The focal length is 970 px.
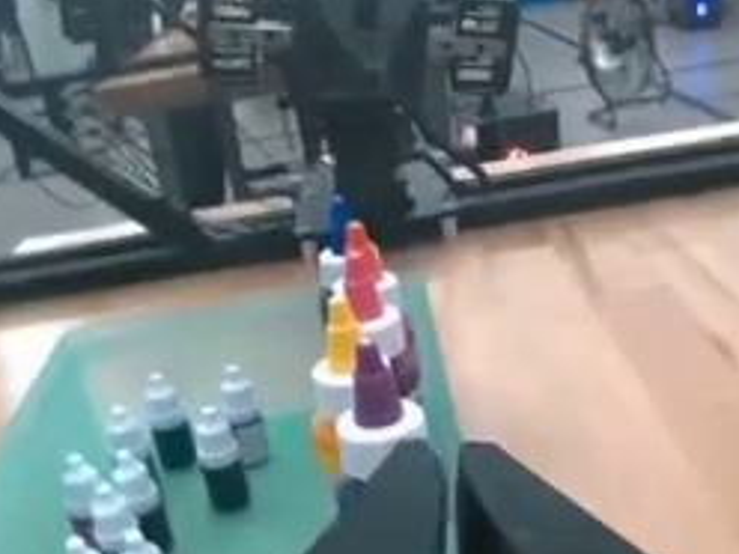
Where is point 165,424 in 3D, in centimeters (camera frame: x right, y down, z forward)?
(-9.9, 7.2, 46.8)

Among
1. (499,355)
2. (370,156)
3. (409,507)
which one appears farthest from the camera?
(370,156)

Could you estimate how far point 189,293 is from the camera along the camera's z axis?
0.716 meters

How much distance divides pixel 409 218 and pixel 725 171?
24.7 centimetres

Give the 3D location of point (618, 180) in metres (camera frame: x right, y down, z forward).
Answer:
(0.193, -0.074, 0.765)

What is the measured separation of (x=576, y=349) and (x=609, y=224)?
210 millimetres

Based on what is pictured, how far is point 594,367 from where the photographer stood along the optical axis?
0.506 m

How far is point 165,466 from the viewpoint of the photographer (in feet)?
1.561

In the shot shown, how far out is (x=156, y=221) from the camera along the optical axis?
2.458ft

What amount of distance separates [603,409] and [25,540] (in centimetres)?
26.6

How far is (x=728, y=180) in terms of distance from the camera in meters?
0.756

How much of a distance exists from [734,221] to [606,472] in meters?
0.334

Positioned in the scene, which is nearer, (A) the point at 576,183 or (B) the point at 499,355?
(B) the point at 499,355

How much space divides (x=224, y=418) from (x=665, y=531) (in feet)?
0.673

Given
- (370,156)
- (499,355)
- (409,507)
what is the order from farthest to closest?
(370,156)
(499,355)
(409,507)

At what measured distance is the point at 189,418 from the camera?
49.8 cm

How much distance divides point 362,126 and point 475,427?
0.315m

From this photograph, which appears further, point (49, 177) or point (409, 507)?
point (49, 177)

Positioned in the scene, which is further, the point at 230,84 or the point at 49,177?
the point at 49,177

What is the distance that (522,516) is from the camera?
83 millimetres

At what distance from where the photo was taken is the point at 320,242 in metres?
0.731

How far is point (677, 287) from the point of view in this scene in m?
0.591

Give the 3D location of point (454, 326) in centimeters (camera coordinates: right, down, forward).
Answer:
(5.1, 3.0, 58.4)
